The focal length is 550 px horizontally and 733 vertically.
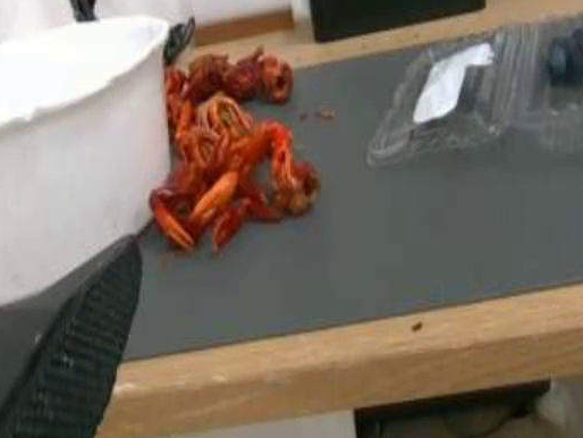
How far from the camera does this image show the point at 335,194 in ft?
1.243

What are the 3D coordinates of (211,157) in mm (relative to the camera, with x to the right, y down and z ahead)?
(-55, -33, 391)

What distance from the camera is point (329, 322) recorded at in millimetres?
277

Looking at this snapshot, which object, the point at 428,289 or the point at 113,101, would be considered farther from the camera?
the point at 113,101

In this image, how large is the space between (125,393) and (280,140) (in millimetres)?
164

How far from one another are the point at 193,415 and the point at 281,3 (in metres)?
0.639

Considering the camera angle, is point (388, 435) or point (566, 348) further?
point (388, 435)

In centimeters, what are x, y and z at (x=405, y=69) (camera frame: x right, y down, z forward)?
(11.7, -11.4, 55.6)

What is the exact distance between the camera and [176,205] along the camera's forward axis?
0.369 metres

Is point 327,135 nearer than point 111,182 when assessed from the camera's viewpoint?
No

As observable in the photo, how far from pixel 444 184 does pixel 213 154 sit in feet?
0.520

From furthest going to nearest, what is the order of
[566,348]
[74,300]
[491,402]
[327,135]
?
[491,402] → [327,135] → [566,348] → [74,300]

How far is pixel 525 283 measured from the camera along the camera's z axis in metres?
0.269

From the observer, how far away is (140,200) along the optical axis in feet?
1.217

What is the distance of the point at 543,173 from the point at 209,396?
0.762 feet

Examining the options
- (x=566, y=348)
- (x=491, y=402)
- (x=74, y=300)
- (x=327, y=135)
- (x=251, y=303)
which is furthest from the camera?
(x=491, y=402)

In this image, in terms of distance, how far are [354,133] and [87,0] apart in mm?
443

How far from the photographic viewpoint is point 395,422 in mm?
1273

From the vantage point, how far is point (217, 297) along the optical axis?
31.0 centimetres

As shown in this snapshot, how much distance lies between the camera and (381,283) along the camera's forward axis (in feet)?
0.960

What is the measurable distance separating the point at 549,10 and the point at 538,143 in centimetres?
33.0

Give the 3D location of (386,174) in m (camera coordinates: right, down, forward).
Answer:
(0.067, -0.024, 0.385)

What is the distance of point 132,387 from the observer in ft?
0.893
